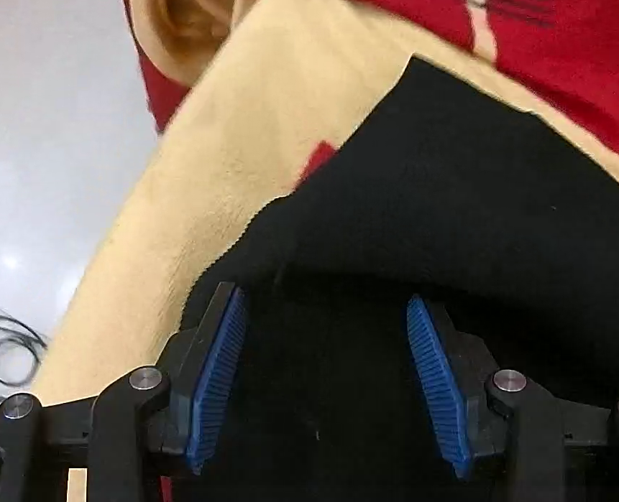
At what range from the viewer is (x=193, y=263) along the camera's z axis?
5.37 inches

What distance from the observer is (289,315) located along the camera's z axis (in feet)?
0.40

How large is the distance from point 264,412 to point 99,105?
0.78 metres

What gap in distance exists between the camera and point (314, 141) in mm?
157

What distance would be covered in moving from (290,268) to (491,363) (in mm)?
57

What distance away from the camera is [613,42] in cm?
18.1

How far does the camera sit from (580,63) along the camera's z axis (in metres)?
0.18

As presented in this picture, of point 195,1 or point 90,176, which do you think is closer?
point 195,1

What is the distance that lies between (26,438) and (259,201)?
104 millimetres

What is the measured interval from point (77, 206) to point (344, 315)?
2.206ft

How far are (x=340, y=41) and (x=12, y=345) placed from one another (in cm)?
67.3

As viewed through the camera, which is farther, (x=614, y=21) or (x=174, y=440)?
(x=614, y=21)

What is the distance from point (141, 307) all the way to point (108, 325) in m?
0.01

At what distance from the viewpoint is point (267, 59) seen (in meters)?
0.17

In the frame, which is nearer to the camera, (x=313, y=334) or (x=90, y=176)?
(x=313, y=334)

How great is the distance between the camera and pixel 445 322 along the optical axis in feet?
0.34

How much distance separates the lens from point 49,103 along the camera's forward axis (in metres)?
0.71

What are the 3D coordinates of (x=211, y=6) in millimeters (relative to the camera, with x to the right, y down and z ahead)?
(-79, -187, 300)

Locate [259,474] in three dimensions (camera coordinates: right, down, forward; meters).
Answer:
(-0.013, 0.060, 0.107)

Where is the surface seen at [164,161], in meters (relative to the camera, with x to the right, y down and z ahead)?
(-0.051, -0.031, 0.148)

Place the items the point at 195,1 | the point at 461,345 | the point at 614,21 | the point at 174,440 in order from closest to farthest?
1. the point at 174,440
2. the point at 461,345
3. the point at 614,21
4. the point at 195,1

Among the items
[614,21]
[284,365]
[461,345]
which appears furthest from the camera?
[614,21]

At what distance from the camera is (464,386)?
80 millimetres
